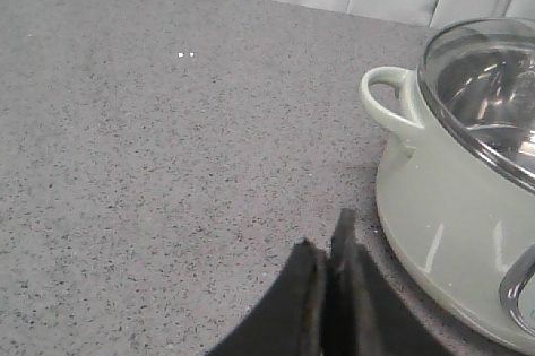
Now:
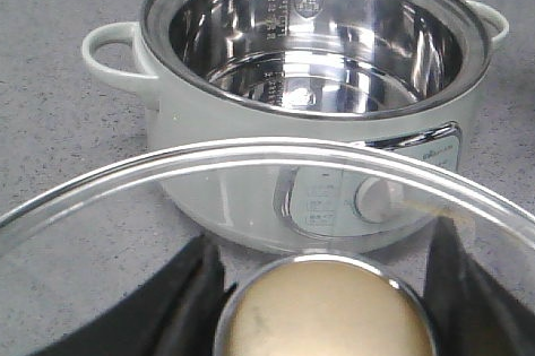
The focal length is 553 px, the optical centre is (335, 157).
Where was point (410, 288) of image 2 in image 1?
moved
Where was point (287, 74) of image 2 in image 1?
[524, 151]
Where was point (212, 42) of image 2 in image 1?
[467, 100]
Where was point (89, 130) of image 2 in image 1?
[320, 150]
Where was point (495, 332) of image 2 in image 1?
on the gripper
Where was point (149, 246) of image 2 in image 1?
hidden
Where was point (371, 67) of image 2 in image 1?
out of view
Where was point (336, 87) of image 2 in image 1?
out of view
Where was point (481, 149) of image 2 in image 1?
out of view
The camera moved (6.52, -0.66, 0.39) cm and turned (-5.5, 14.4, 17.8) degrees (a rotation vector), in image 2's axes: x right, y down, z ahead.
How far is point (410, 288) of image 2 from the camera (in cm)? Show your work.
In image 1: it moved, so can't triangulate
Estimated depth ≈ 10.5 cm
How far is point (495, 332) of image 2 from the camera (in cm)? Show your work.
In image 1: it moves with the camera, so can't triangulate
Estimated depth ≈ 8.5 cm
